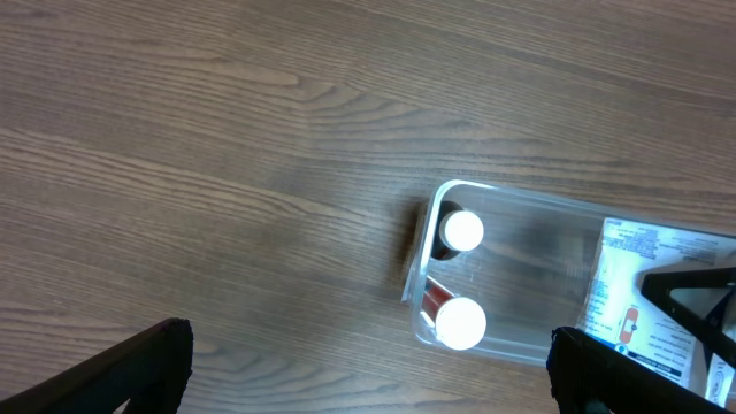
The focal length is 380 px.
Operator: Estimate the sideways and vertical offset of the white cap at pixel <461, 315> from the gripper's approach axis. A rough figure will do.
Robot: The gripper should go 2 in right and 4 in down.
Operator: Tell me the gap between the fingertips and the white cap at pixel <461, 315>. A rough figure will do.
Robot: Something like 7 in.
